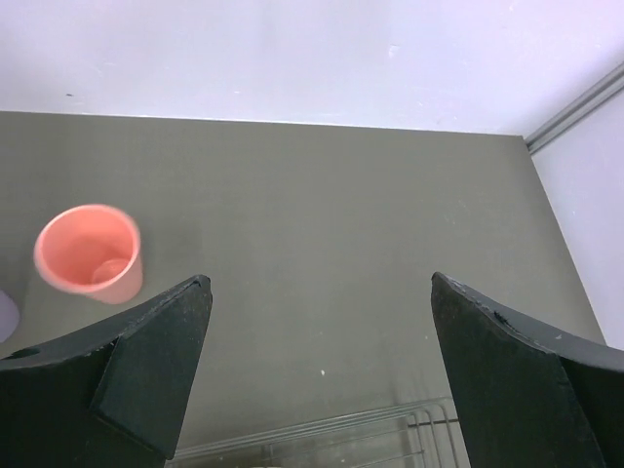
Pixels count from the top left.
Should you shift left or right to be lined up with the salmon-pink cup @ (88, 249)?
Left
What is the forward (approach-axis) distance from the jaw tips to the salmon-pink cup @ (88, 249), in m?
Approximately 0.178 m
